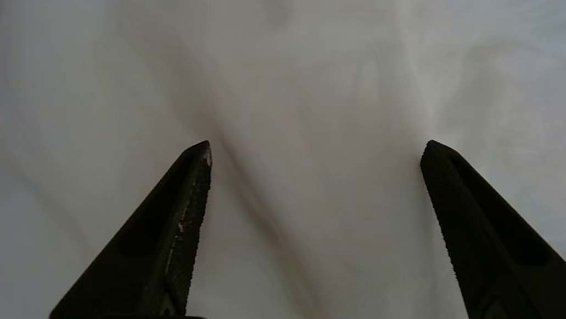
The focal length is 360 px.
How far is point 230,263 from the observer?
0.132 metres

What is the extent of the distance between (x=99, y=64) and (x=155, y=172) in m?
0.055

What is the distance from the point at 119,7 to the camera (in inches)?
6.30

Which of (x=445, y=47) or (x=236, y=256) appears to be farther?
(x=445, y=47)

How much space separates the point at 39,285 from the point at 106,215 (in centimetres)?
3.4

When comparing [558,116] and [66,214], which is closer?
[66,214]

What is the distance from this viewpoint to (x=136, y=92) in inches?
6.01

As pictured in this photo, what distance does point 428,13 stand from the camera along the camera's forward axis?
0.611 ft

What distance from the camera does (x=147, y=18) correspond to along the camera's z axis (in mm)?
155

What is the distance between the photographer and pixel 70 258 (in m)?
0.134

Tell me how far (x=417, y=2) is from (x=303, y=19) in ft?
0.234

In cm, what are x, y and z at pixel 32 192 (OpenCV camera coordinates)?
(-10.1, 1.3, 14.4)

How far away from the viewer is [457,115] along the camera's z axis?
0.564 feet

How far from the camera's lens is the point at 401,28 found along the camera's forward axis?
0.565 feet

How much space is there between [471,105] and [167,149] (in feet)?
0.475

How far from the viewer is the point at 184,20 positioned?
0.150 m

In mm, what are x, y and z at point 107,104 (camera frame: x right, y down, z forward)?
(-74, -23, 152)

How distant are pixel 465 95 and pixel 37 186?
197mm

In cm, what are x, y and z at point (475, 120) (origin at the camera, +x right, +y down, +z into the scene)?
(9.3, -1.9, 17.2)

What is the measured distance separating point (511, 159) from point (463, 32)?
0.073 metres
